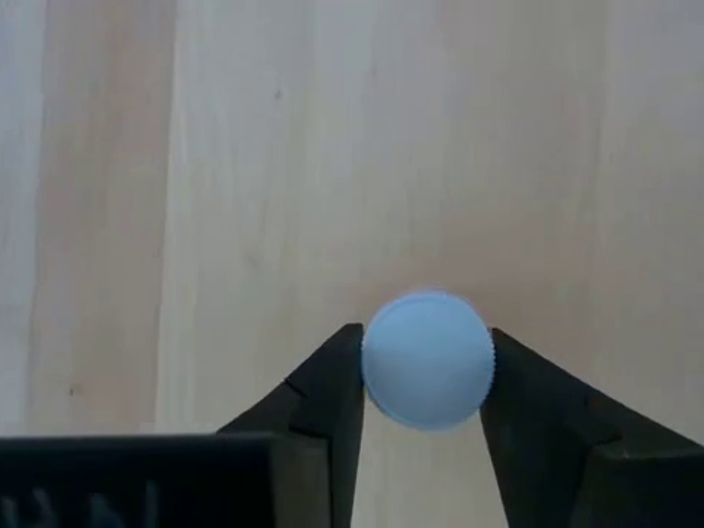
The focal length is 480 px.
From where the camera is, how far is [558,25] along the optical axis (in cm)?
14.1

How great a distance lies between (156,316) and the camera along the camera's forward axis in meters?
0.164

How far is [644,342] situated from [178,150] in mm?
161

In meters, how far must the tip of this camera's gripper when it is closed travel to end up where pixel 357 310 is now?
0.047

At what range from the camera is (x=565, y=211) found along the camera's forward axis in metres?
0.141

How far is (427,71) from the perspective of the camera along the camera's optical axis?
148mm

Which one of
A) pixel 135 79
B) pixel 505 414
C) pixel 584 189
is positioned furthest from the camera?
pixel 135 79

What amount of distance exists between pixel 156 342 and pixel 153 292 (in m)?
0.017

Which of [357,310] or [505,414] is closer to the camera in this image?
[505,414]

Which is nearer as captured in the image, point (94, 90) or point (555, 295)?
point (555, 295)

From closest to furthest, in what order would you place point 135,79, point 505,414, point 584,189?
point 505,414 → point 584,189 → point 135,79

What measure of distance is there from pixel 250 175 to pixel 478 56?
0.082m

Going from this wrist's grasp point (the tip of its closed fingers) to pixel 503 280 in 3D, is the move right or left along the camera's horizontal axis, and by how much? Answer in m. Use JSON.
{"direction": "right", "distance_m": 0.030}

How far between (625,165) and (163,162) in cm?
14.8

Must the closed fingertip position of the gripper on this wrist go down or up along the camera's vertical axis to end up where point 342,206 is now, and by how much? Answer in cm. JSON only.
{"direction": "up", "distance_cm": 3.9}

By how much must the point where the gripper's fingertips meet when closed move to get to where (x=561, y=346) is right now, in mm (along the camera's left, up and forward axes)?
(-47, -5, 33)

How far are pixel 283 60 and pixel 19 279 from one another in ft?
0.390

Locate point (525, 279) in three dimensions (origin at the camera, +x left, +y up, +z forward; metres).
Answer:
(-0.054, -0.005, 0.143)

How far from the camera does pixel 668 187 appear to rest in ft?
0.445

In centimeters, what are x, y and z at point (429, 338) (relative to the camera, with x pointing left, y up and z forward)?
(-1.5, -1.4, 8.8)

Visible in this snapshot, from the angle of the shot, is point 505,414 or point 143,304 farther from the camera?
point 143,304

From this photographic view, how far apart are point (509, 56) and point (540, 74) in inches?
0.43

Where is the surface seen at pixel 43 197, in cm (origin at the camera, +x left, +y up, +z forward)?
(10.6, 2.3, 17.1)

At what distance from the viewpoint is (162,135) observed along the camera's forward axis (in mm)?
163

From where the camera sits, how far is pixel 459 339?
8.7 centimetres

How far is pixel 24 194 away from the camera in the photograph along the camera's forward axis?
0.172m

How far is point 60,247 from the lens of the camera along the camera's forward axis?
17.0 centimetres
